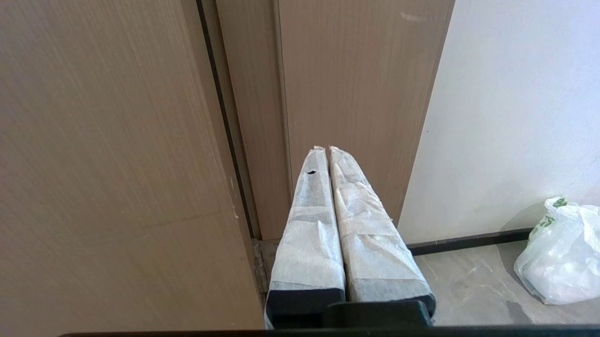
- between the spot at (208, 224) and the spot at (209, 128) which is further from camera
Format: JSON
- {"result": "spot at (208, 224)"}
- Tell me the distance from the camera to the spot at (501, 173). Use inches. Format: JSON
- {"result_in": 29}
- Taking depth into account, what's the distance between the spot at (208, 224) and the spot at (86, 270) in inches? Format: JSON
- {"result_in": 8}
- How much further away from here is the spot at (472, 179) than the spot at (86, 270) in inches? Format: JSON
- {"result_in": 12}
